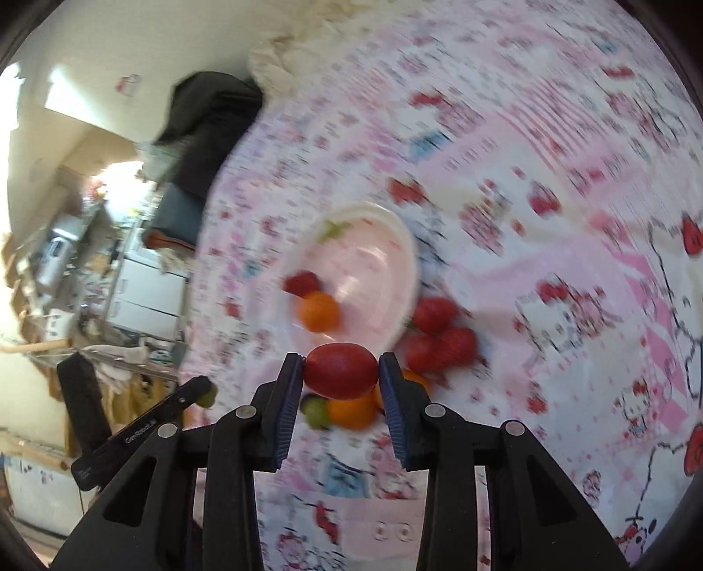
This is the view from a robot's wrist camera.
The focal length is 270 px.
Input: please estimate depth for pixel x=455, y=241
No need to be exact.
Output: 22 cm
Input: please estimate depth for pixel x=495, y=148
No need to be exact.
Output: 20 cm
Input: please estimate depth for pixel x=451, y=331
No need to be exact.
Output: 19 cm
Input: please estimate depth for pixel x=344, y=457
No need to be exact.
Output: 21 cm
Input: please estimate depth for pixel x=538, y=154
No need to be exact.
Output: 16 cm
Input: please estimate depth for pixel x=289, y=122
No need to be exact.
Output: 58 cm
